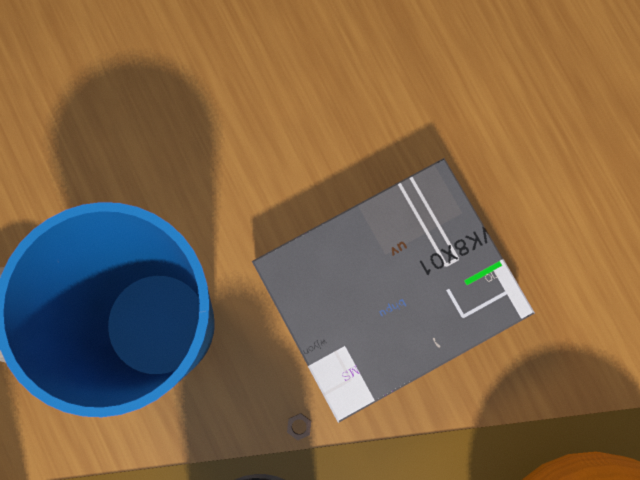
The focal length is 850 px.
- lens-to-box seen at (392, 289) distance: 0.341 m.
- range to the nut seen at (292, 432): 0.355 m.
- camera-to-cup seen at (103, 310) distance: 0.356 m.
- the cup seen at (103, 310) to the box seen at (392, 289) straight line: 0.121 m.
- true distance the point at (214, 75) to the nut seen at (292, 432): 0.161 m.
